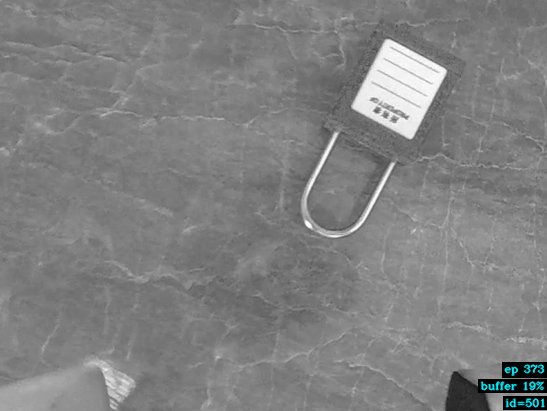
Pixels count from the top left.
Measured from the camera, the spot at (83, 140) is 7.7 inches away.
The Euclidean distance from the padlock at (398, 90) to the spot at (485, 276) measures 3.6 inches.
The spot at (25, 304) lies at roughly 7.7 inches from the camera.
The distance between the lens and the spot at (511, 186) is 7.7 inches.
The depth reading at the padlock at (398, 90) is 6.8 inches.
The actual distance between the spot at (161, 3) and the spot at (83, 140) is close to 2.7 inches.
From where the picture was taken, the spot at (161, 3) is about 7.6 inches away.
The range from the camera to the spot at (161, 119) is 7.6 inches.
